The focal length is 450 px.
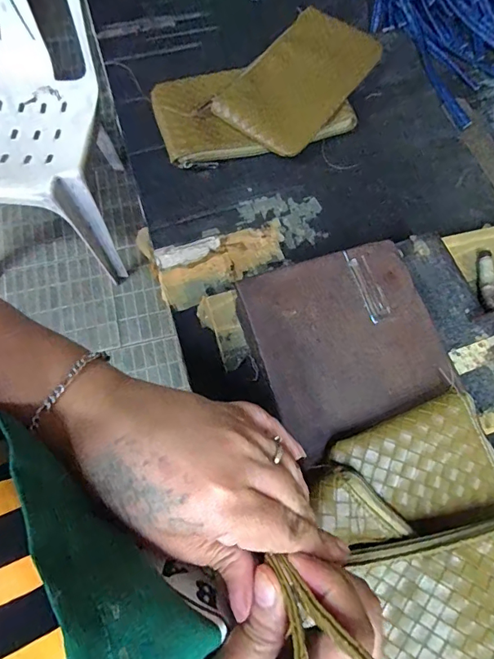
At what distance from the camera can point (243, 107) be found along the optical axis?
46.4 centimetres

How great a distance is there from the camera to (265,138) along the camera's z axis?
462mm

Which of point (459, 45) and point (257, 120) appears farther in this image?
point (459, 45)

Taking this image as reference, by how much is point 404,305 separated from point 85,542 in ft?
0.902

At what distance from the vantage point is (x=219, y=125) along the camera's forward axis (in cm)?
46.3

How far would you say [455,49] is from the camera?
1.726 ft

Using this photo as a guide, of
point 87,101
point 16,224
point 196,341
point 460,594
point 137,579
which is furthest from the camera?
point 16,224

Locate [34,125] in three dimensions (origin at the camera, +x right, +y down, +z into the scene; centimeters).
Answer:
(-49.2, -47.1, 102.1)

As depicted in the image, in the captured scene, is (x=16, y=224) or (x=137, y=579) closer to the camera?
(x=137, y=579)

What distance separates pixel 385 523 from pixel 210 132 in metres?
0.392

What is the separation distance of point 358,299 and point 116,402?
0.215 m

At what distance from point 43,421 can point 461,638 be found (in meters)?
0.261

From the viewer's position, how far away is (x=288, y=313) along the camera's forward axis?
1.128 ft

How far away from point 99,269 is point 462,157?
3.500 feet

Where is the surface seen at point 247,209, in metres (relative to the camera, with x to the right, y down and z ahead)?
(0.000, -0.124, 0.460)

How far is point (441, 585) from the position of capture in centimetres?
26.9

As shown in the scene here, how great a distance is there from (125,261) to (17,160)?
41.4 cm

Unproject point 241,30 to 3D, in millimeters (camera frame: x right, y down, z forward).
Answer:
(-7, -368, 540)

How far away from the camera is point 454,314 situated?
1.192ft

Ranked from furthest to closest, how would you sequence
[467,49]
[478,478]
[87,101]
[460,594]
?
[87,101]
[467,49]
[478,478]
[460,594]

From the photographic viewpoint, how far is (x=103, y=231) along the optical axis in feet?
3.662

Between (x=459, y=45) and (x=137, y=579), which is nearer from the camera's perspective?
(x=137, y=579)

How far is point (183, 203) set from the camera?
461mm
